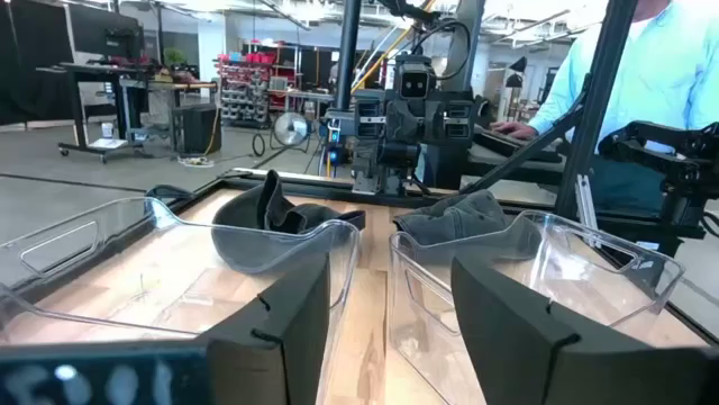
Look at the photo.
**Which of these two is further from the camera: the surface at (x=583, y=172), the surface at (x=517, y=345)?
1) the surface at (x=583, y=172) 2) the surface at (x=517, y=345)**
1

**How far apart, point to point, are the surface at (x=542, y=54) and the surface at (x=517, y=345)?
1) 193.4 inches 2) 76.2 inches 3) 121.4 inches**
1

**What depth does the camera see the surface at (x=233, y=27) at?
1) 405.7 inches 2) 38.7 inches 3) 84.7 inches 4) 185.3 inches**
4

